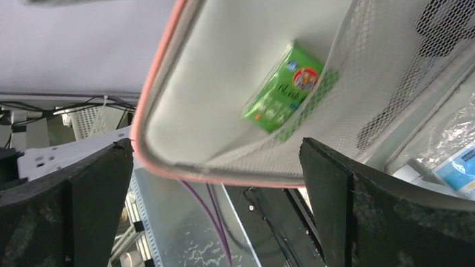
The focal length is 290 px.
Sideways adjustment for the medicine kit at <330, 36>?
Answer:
74 millimeters to the right, approximately.
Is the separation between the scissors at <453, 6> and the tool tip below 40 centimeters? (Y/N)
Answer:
Y.
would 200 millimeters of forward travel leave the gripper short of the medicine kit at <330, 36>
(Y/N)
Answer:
N.
